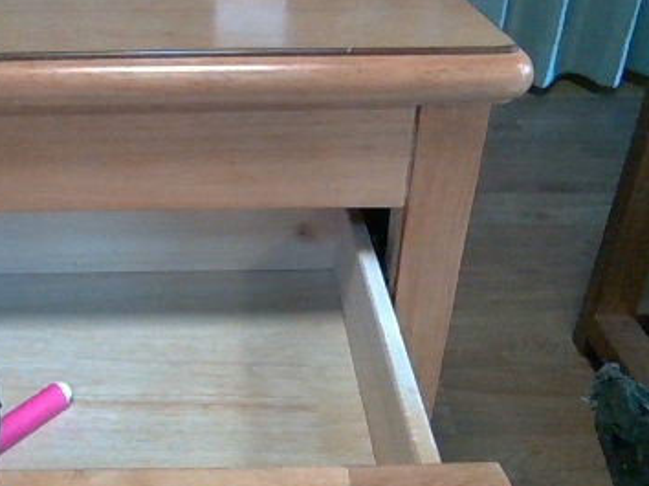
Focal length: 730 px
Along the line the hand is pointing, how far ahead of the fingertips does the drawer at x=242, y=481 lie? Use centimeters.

9.6 centimeters

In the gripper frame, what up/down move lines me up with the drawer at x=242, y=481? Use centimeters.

12.9 centimeters down

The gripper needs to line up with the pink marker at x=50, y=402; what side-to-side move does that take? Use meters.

0.113 meters left

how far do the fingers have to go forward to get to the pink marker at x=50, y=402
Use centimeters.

24.8 centimeters

